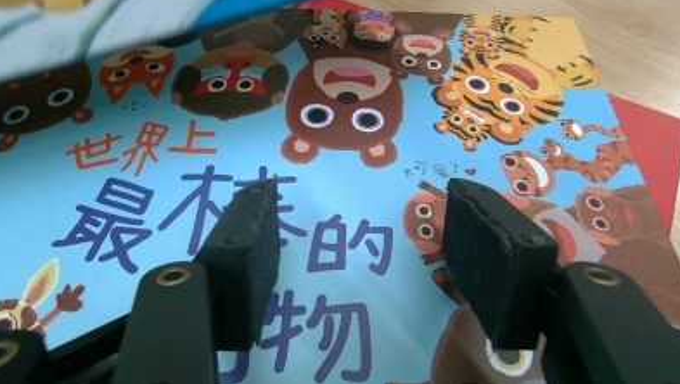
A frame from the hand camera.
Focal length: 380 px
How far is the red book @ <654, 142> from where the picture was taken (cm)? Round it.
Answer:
14cm.
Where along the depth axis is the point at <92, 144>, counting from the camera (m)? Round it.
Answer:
0.13m.
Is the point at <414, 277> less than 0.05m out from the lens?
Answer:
No.
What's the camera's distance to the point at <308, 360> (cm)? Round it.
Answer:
9cm.
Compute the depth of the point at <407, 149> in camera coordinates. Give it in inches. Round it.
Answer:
5in.
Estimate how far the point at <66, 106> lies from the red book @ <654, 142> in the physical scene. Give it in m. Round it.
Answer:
0.22m.
